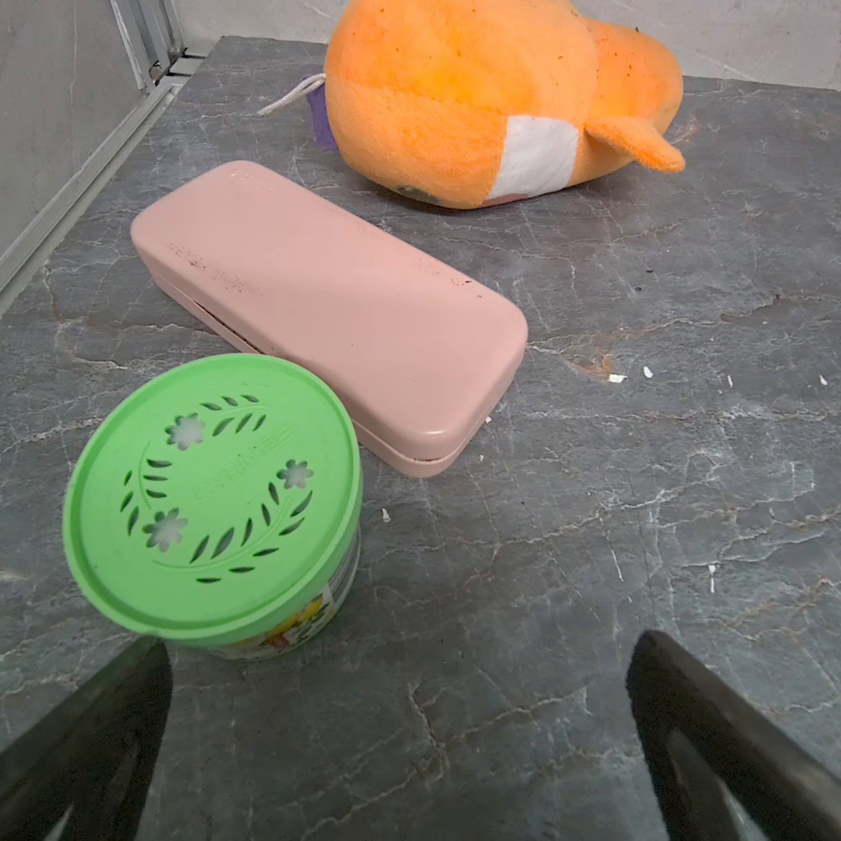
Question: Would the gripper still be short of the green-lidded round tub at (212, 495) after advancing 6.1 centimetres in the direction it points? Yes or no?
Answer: no

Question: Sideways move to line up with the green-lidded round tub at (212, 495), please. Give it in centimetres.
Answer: In the left-right direction, the green-lidded round tub at (212, 495) is displaced from the claw by 4.4 centimetres left.

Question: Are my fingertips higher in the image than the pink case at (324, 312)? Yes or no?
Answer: No.

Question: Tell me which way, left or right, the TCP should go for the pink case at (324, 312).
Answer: Horizontally, the pink case at (324, 312) is offset from the gripper to the left.

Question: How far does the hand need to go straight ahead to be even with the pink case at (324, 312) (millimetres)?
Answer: Looking down the gripper's axis, the fingertips are behind the pink case at (324, 312) by 104 millimetres.

